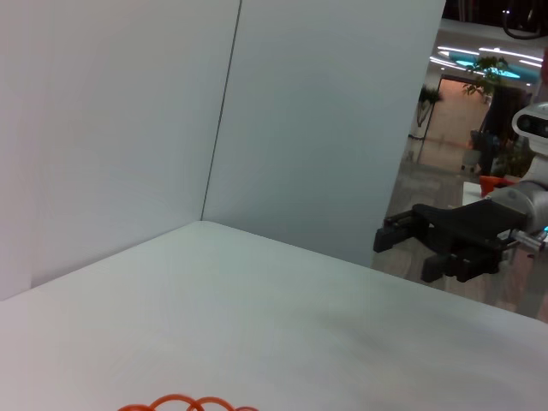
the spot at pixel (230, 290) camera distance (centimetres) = 64
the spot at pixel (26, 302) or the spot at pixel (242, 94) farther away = spot at pixel (242, 94)
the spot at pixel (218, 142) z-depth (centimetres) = 87
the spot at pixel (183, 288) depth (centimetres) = 62
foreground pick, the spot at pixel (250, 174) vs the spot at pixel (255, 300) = spot at pixel (255, 300)
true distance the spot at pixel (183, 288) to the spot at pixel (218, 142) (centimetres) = 32
